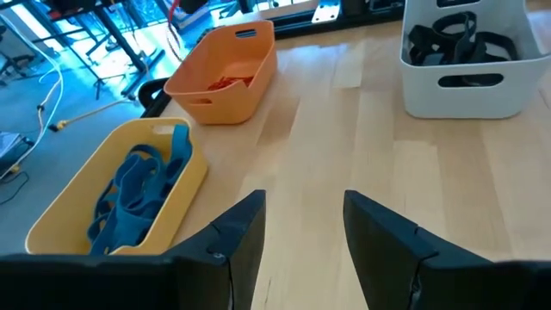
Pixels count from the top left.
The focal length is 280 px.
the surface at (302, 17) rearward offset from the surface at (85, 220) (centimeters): 25.2
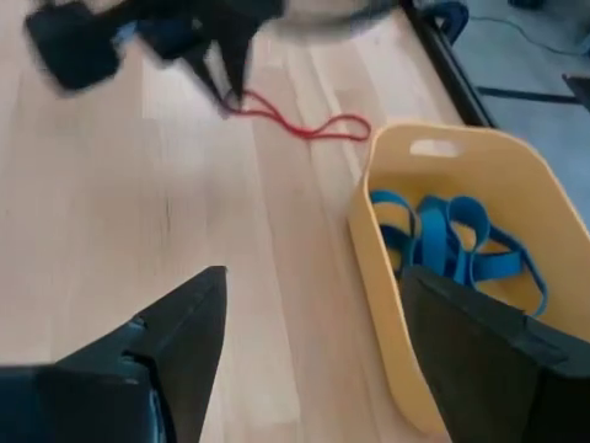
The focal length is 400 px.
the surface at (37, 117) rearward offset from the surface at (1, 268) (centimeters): 6.2
